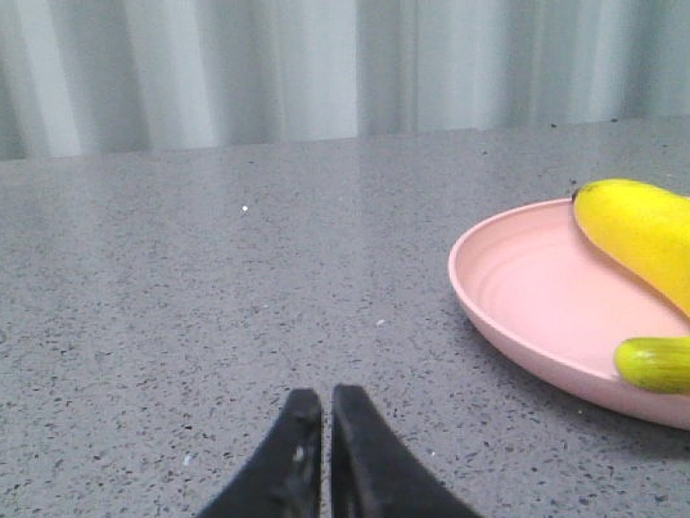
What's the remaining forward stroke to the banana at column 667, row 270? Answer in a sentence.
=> The axial distance from the jaws to the banana at column 667, row 270 is 16.8 cm.
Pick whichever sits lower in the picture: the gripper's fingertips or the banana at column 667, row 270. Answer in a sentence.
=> The gripper's fingertips are lower in the picture.
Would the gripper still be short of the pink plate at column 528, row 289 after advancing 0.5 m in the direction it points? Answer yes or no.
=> no
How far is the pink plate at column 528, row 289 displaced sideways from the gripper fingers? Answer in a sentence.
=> To line the gripper up with the pink plate at column 528, row 289, it needs to move 10.8 cm to the right.
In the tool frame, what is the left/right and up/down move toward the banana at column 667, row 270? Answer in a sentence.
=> The sideways and vertical offset from the gripper's axis to the banana at column 667, row 270 is 15.6 cm to the right and 2.2 cm down.
